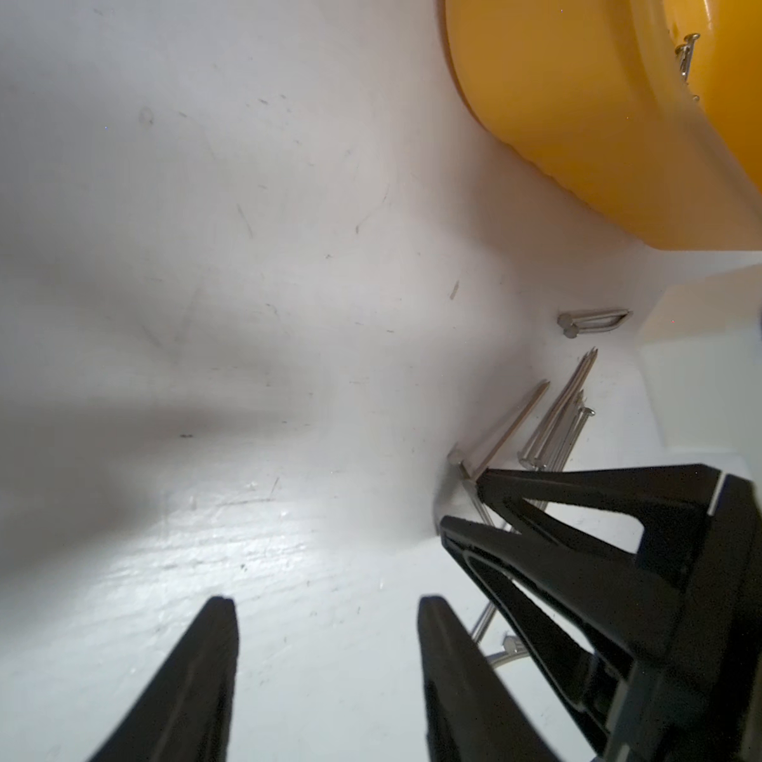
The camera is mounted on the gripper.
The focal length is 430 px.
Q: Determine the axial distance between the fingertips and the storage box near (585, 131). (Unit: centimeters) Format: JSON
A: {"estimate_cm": 9.3}
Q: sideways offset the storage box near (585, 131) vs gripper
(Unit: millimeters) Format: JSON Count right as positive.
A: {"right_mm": 81}
